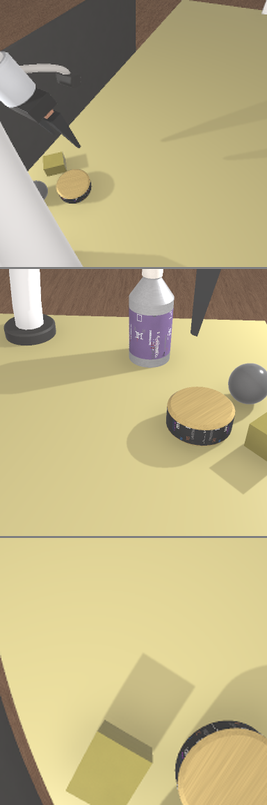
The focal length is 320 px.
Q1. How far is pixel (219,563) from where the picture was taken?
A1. 240 millimeters

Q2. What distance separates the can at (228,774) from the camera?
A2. 216 millimeters

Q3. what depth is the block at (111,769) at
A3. 220 millimeters

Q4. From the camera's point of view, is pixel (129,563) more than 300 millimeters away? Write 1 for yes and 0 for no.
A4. 0

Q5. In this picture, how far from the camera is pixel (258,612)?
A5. 241 millimeters

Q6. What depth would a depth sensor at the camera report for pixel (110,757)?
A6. 219 millimeters

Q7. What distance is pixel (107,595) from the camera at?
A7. 248 millimeters

